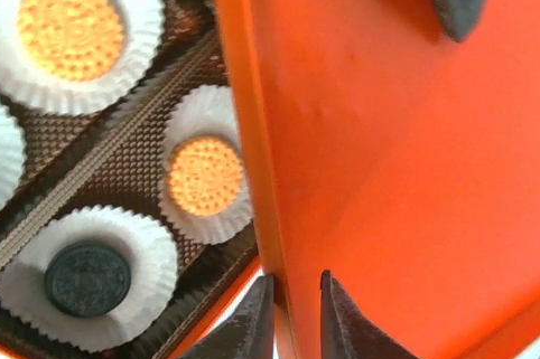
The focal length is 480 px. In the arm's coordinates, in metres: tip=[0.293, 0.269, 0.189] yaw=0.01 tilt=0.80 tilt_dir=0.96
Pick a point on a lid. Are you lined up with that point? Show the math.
Lid: at (462, 163)
Spot straight below the gripper: (159, 196)
Offset right in the image ≈ 0.095 m
Offset up in the image ≈ 0.028 m
Image right, in the arm's axes = (cos(yaw), sin(yaw)) = (cos(0.01), sin(0.01)) = (1.000, 0.010)
Image up, in the arm's axes = (-sin(yaw), cos(yaw)) = (-0.010, 1.000)
Move = offset right · image right + offset up · image up = 0.095 · (1.000, 0.010) + 0.028 · (-0.010, 1.000) = (0.095, 0.029) m
Goal = tip + move = (0.293, 0.269) + (0.095, 0.029) = (0.388, 0.298) m
Distance to move = √(0.095² + 0.029²) = 0.099 m
Lined up (within 0.02 m)? 0.099 ≥ 0.02, so no
